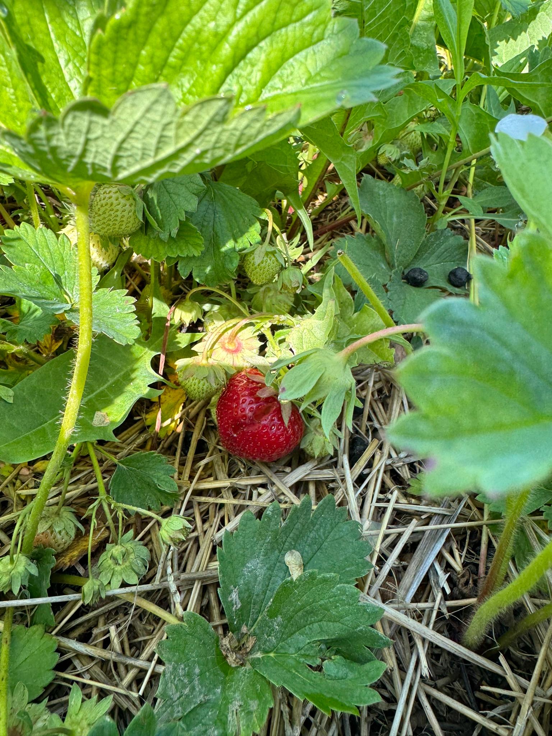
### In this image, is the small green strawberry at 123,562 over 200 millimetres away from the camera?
Yes

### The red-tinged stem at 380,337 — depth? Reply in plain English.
Roughly 243 millimetres from the viewpoint.

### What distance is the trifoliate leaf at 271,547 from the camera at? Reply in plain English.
Estimated at 258 millimetres.

